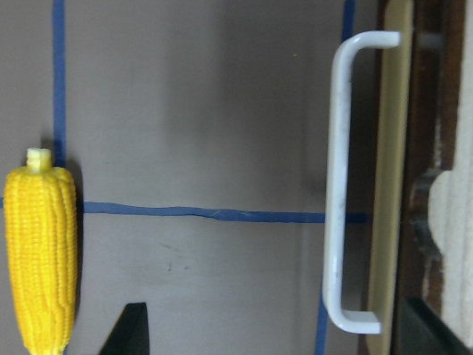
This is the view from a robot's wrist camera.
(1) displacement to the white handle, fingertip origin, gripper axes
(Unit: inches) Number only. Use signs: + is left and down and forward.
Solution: -2.2, 1.7, 2.8
